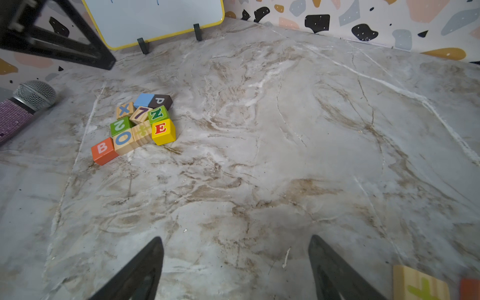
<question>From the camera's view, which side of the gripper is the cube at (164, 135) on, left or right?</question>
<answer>Left</answer>
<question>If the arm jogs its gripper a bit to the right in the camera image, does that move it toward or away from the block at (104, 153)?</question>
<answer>Away from</answer>
